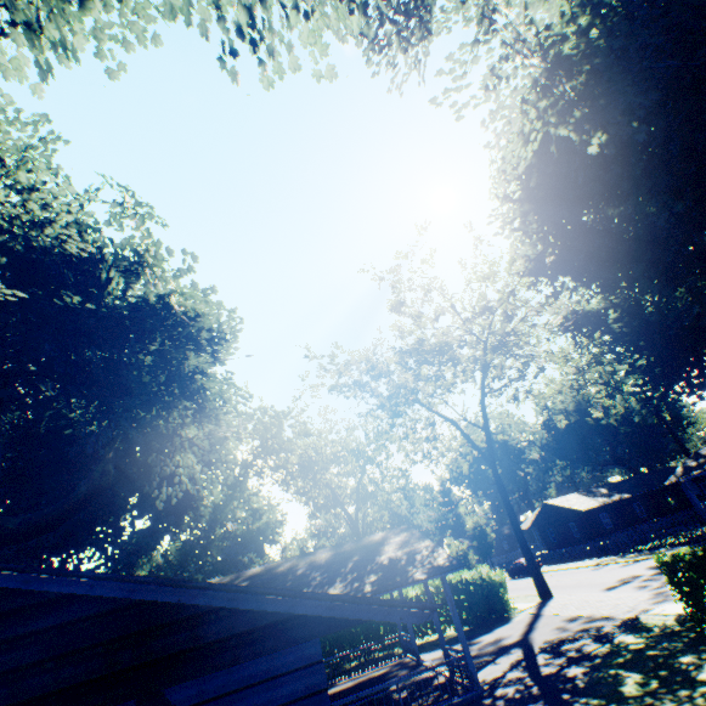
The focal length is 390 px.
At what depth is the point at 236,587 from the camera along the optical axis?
4.12 metres

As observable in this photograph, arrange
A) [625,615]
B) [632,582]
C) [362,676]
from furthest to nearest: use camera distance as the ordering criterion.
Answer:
1. [632,582]
2. [362,676]
3. [625,615]

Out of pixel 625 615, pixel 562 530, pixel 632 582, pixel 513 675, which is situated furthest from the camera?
pixel 562 530

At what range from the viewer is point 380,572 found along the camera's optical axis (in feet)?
47.0

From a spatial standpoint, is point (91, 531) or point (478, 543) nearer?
point (91, 531)

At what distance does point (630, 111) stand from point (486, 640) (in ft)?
85.2

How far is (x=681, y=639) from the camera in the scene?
11653 millimetres

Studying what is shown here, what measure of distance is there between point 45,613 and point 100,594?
0.89 meters

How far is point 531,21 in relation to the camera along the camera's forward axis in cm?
919

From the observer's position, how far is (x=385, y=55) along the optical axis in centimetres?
1237

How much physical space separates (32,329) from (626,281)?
34.9m

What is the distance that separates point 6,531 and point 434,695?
60.6 feet

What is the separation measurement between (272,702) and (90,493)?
61.3ft

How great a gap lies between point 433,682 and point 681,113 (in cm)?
2472

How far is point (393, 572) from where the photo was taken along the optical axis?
14.1 metres

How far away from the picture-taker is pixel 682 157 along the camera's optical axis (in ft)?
57.3

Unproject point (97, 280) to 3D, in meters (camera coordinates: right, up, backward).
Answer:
(-12.16, 3.47, -19.04)

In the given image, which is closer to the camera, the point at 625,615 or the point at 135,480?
the point at 625,615

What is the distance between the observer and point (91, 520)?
20.7 meters

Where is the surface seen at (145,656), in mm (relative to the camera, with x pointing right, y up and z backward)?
(-2205, -3243, -4215)

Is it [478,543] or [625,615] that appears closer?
[625,615]

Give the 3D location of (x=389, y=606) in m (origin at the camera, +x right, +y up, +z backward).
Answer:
(0.40, -2.73, -4.16)

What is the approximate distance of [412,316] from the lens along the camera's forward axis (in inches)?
1123
